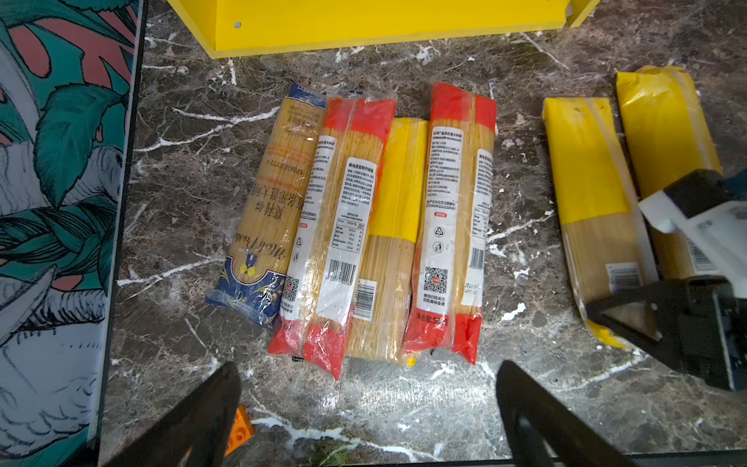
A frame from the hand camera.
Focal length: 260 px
| grip width for the outermost red-ended packet at pixel [444, 323] | 3 in |
| range to the orange toy block at pixel [242, 432] | 11 in |
| the outermost red-ended packet at pixel [444, 323] length estimate | 10 in |
| the white label at pixel [447, 138] depth value | 12 in |
| depth at the outermost red-ended packet at pixel [444, 323] | 10 in |
